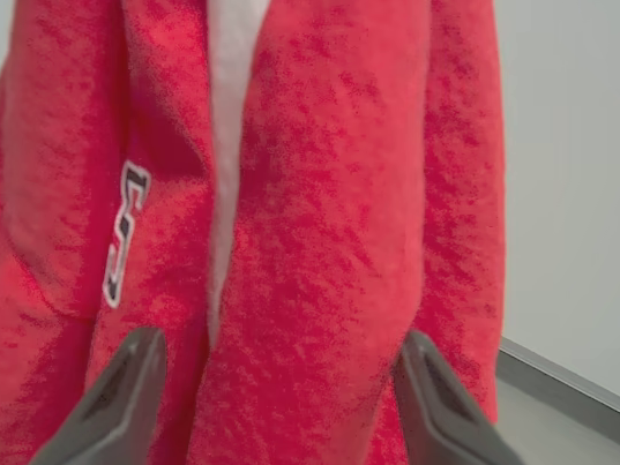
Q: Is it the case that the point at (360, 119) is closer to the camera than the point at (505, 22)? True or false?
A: true
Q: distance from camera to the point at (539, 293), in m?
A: 0.642 m, roughly.
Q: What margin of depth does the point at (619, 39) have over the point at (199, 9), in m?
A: Roughly 0.415 m.
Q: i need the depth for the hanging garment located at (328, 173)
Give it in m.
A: I'd estimate 0.096 m.
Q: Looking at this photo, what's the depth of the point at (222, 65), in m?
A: Depth: 0.102 m.
